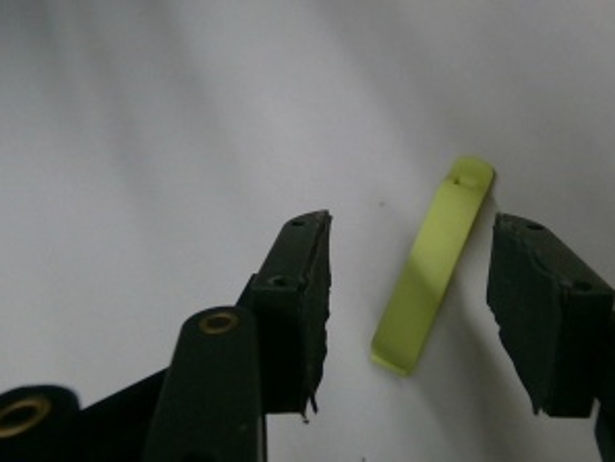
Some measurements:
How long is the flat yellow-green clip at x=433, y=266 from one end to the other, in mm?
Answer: Around 68 millimeters.
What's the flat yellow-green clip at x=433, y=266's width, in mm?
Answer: Around 12 millimeters.
